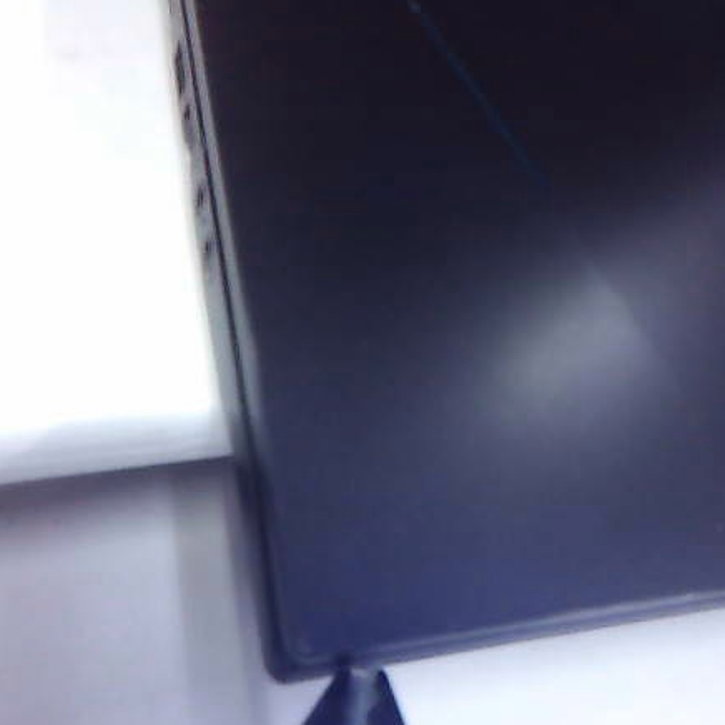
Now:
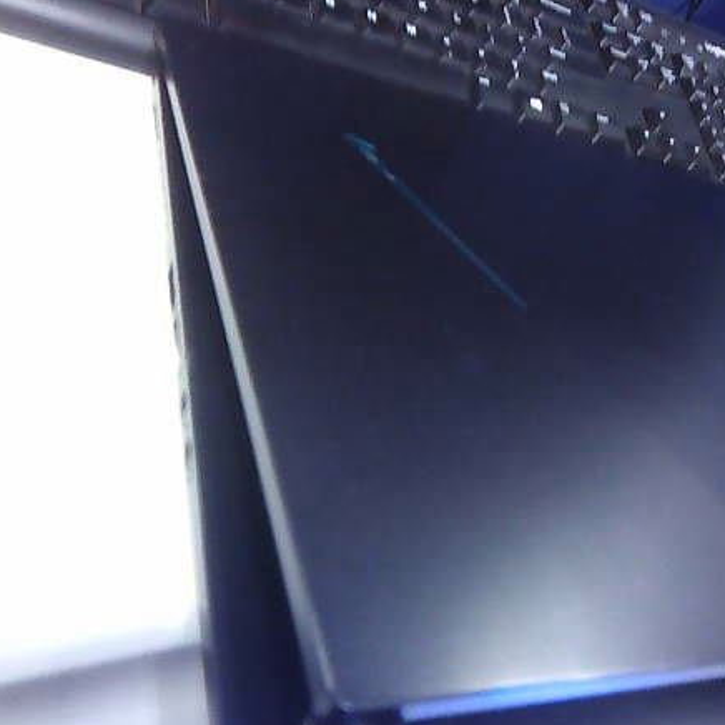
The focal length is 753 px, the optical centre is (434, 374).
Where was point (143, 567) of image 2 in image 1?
[157, 369]
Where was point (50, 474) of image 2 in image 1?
[47, 263]
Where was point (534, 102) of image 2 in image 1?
out of view
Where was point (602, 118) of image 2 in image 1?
out of view
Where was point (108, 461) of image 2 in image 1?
[113, 254]
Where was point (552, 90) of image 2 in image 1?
out of view
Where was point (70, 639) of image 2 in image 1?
[77, 437]
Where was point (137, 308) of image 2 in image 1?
[139, 94]
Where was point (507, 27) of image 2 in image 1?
out of view
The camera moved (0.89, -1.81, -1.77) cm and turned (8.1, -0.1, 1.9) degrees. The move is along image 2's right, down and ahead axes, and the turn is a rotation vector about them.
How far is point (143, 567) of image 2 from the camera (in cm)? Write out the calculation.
In image 1: (157, 369)
Lens distortion: small
With the camera's turn undone = (157, 369) rotated by (-8.1, 0.1, -1.9) degrees = (157, 485)
Shift in y = 485 - 567 = -82 px
Pixels from centre = 485 - 374 = 111 px
Depth = (focal length * move down - pixels from centre * move ahead) / shift = (753 * (-1.81) - 111 * (-1.77)) / (-82) = (-1362.93 - (-196.47)) / (-82) = -1166.46 / (-82) = 14.2 cm
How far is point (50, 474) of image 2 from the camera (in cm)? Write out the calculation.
In image 1: (47, 263)
Lens distortion: small
With the camera's turn undone = (47, 263) rotated by (-8.1, 0.1, -1.9) degrees = (51, 383)
Shift in y = 383 - 474 = -91 px
Pixels from centre = 383 - 374 = 9 px
Depth = (focal length * move down - pixels from centre * move ahead) / shift = (753 * (-1.81) - 9 * (-1.77)) / (-91) = (-1362.93 - (-15.93)) / (-91) = -1347 / (-91) = 14.8 cm
